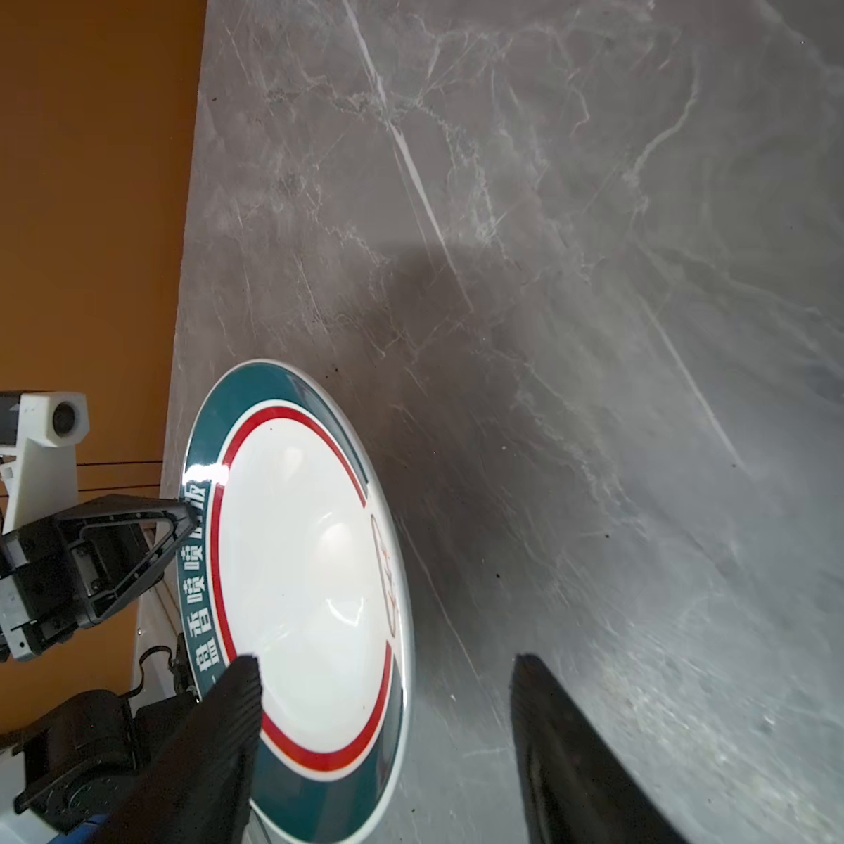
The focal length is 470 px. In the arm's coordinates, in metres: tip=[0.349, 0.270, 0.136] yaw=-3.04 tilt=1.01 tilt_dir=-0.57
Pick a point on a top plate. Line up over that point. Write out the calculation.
Top plate: at (294, 590)
Spot straight below the gripper: (642, 576)
Error right in the picture ≈ -0.147 m
Error up in the picture ≈ -0.023 m
Picture right, in the arm's axes = (cos(yaw), sin(yaw)) = (cos(-3.04), sin(-3.04)) = (-0.995, -0.101)
Picture up, in the arm's axes = (-sin(yaw), cos(yaw)) = (0.101, -0.995)
Move = error right * picture right + error up * picture up = -0.147 * (-0.995, -0.101) + (-0.023) * (0.101, -0.995) = (0.144, 0.038) m
New position = tip + move = (0.349, 0.270) + (0.144, 0.038) = (0.493, 0.308) m
Distance to move = sqrt(0.144^2 + 0.038^2) = 0.149 m
Lined up already (within 0.02 m)? 0.149 >= 0.02, so no
